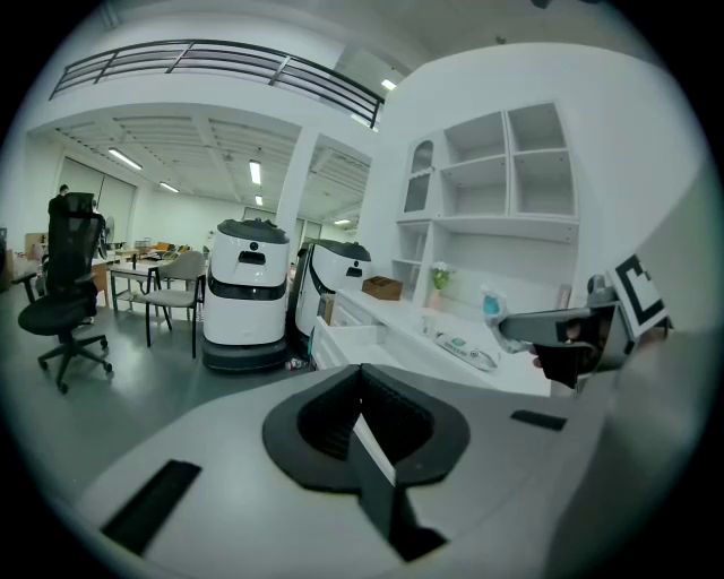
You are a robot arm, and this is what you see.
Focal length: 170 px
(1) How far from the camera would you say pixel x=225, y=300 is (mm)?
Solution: I'd say 912mm.
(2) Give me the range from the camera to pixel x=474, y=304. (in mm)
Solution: 863mm, roughly.
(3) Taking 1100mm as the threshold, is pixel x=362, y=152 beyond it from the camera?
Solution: Yes
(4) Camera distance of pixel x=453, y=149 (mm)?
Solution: Maybe 860mm.
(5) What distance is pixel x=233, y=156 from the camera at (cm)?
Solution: Estimated at 222.8cm.
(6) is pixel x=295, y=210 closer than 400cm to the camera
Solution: Yes
